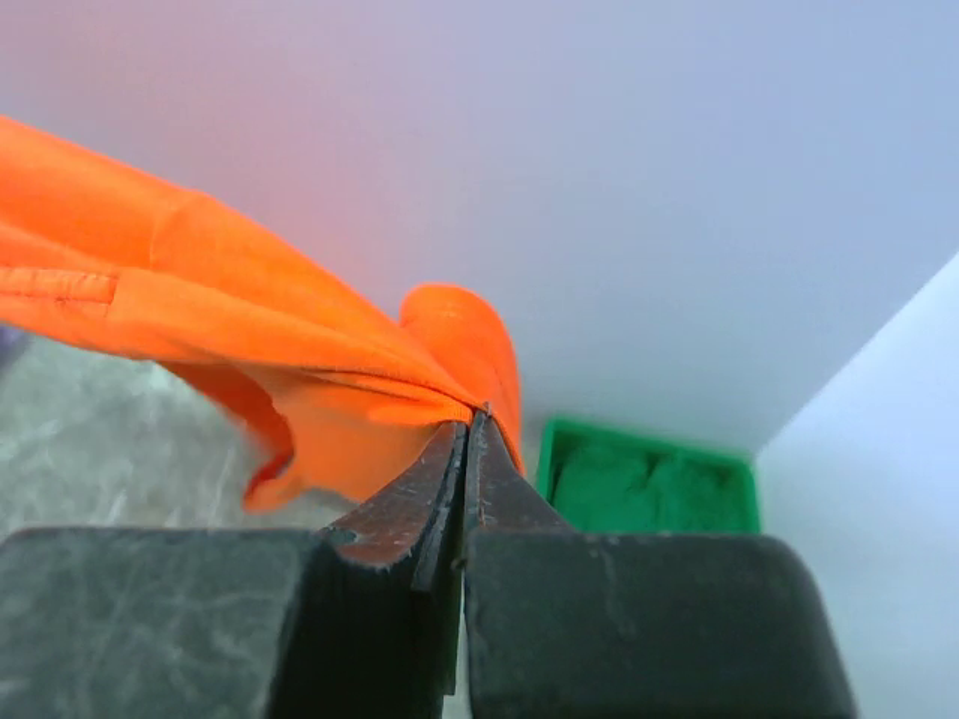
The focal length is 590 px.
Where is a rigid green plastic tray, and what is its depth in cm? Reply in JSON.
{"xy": [610, 480], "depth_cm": 66.0}
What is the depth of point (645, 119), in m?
0.392
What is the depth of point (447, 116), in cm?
41.5
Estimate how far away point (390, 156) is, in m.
0.448
